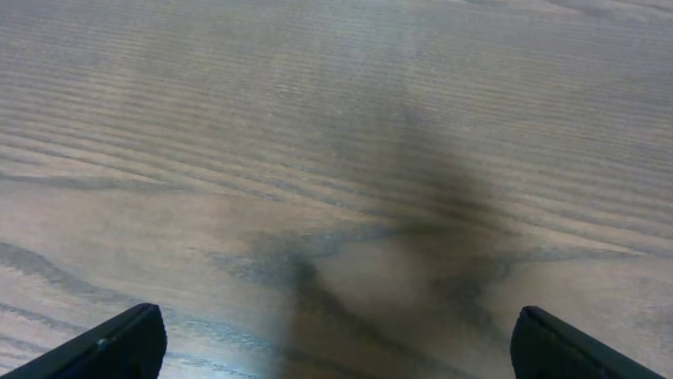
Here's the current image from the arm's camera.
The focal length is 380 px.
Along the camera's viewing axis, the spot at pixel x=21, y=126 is 0.235 m out.
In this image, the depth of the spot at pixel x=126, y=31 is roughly 0.268 m.
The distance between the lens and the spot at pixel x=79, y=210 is 0.212 m.
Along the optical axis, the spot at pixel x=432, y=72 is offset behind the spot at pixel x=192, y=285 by 0.057 m.
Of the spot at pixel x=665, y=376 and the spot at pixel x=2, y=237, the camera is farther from the spot at pixel x=2, y=237.
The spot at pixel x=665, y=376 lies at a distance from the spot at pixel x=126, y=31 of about 0.375 m.
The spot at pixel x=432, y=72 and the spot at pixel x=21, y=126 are 0.264 m apart.
